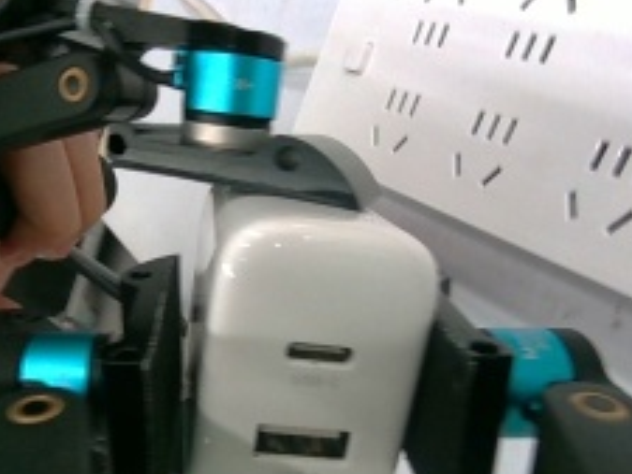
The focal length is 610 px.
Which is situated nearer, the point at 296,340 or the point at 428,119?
the point at 296,340

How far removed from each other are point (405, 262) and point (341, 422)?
18 millimetres

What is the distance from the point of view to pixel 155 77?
0.282 ft

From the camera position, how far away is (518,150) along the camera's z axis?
19.6 centimetres

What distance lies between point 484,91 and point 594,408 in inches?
5.45

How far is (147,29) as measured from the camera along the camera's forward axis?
7.9cm

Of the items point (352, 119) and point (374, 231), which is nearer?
point (374, 231)

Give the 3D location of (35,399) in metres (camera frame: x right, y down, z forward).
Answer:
(-0.040, 0.023, 0.081)

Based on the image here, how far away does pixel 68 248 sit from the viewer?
166 mm

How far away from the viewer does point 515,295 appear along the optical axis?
0.721 ft

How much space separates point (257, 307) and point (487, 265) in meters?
0.182

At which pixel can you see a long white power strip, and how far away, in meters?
(602, 113), 0.179 meters

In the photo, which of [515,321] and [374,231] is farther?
[515,321]

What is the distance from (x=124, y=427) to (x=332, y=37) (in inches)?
8.64

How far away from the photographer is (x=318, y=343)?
62 millimetres

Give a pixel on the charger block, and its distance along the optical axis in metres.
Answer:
[307, 366], 0.062 metres

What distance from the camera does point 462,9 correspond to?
0.730 ft

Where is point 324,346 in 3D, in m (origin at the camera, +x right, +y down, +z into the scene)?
(0.001, 0.011, 0.062)

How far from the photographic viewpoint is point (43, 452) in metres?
0.070
